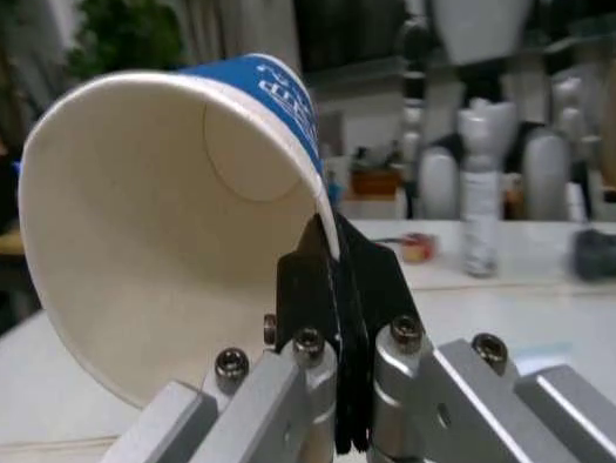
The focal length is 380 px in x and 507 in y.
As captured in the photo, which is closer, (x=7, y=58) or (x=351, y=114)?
(x=351, y=114)

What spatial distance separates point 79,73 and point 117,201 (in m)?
3.127

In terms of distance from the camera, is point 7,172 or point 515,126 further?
point 7,172

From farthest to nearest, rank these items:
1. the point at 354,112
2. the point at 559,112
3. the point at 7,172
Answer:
the point at 354,112 > the point at 7,172 > the point at 559,112

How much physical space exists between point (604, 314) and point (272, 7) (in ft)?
8.202

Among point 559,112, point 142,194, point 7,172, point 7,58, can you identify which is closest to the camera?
point 142,194

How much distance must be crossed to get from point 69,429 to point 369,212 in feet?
6.420

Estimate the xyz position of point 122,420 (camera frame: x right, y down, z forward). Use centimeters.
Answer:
(-25.9, 19.8, 51.4)

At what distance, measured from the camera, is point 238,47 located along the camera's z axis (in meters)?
2.691

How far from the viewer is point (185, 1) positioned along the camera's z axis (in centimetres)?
262.1

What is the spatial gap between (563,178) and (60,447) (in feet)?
3.424

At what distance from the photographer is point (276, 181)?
190 mm

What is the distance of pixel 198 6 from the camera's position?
2.581 meters

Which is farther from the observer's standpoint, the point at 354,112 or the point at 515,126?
the point at 354,112

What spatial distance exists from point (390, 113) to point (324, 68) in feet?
1.549

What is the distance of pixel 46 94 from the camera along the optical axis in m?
3.357

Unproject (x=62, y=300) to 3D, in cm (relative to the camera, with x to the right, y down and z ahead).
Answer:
(-9.7, 2.0, 14.5)

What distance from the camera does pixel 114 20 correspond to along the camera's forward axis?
259.3 centimetres

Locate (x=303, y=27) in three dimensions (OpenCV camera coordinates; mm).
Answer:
(-33, -978, 2451)

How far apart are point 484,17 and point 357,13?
1573 mm

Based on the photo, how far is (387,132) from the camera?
2.499 metres

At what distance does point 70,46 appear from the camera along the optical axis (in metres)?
2.795

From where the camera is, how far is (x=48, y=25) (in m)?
3.174
